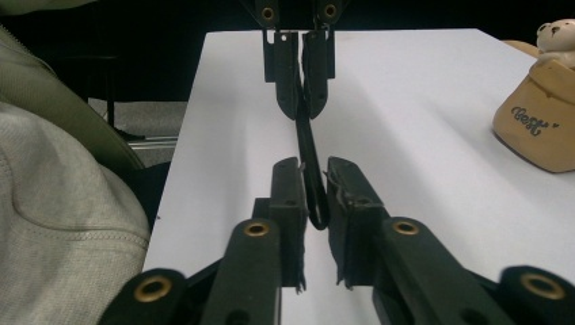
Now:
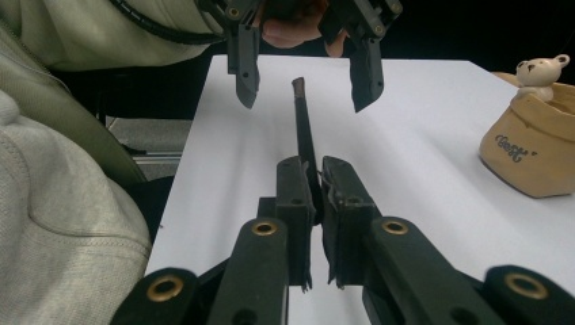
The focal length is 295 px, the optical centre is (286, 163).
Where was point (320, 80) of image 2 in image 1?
hidden
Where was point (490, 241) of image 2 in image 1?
[508, 221]
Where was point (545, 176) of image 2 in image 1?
[567, 150]
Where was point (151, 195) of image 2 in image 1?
[148, 183]
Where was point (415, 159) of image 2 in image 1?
[425, 135]
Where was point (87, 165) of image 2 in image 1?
[78, 155]
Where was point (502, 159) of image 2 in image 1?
[519, 132]
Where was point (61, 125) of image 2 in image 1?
[49, 112]
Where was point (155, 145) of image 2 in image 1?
[153, 130]
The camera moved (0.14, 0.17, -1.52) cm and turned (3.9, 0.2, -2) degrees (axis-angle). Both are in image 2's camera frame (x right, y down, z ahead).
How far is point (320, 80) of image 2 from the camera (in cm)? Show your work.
Same point in image 1: hidden, so can't triangulate
Depth by eye ≈ 45.2 cm
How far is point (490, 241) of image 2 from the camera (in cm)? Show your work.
Same point in image 1: (508, 221)
Lens distortion: small
Without the rotation = (508, 221) rotated by (-3.9, -0.2, 2) degrees = (508, 250)
Shift in x = 508 - 490 = 18 px
Pixels from centre = 508 - 286 = 222 px
Depth = (focal length · move right - pixels from centre · move ahead) / shift = (295 · 0.14 - 222 · (-1.52)) / 18 = (41.3 - (-337.44)) / 18 = 378.74 / 18 = 21.0 cm
